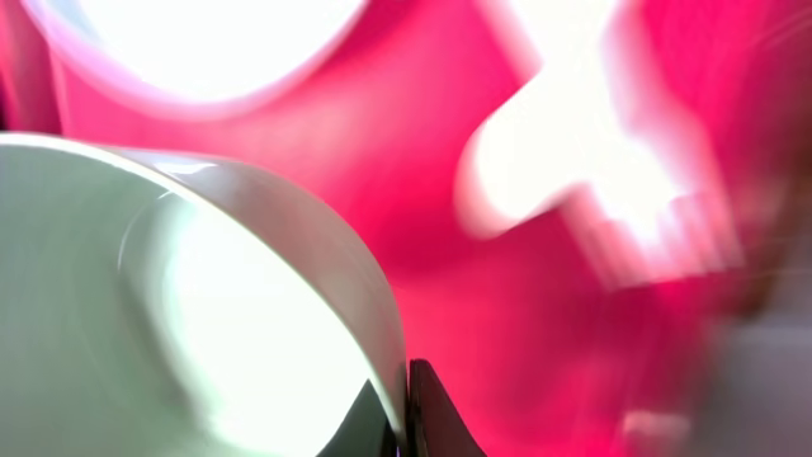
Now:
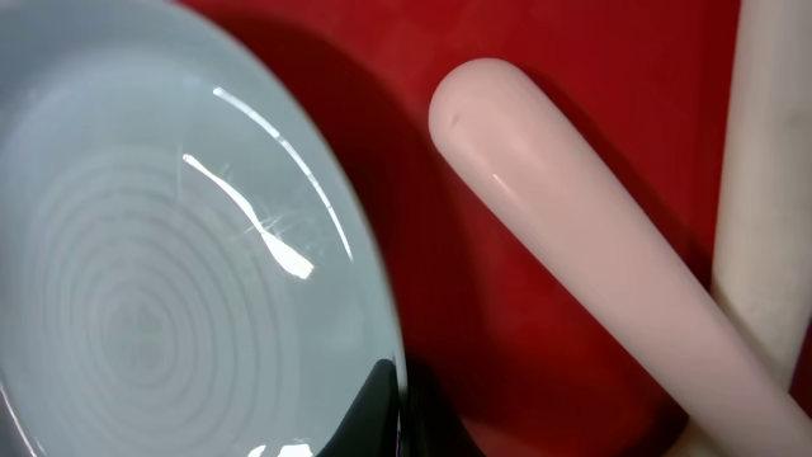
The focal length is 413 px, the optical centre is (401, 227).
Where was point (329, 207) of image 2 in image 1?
out of view
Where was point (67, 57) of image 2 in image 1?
out of view
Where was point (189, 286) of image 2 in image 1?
out of view
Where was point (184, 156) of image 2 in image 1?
out of view
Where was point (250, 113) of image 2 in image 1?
out of view
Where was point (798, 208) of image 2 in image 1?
out of view
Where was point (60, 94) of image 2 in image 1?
out of view
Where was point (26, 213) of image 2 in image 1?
out of view
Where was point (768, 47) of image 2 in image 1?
out of view
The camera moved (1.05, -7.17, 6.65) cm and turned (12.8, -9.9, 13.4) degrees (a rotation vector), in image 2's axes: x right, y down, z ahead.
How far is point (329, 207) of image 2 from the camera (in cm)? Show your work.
Same point in image 1: out of view, so can't triangulate
Estimated depth ≈ 10.0 cm
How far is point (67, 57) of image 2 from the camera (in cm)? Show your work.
Same point in image 1: out of view, so can't triangulate
Estimated depth ≈ 11.8 cm
